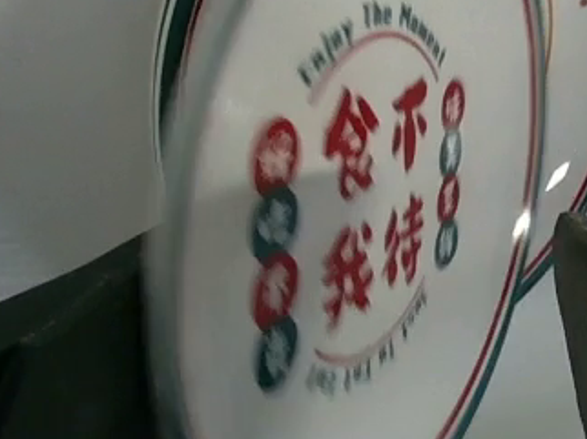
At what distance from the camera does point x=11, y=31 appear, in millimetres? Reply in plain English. The distance from the camera to point x=11, y=31 is 159 millimeters.
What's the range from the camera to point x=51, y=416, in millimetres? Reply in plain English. The estimated depth of point x=51, y=416 from the camera is 93 millimeters.
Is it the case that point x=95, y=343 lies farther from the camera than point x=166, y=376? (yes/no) no
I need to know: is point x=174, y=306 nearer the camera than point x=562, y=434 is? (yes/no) yes
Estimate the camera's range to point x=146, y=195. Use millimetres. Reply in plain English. The distance from the camera to point x=146, y=195 comes out to 187 millimeters.
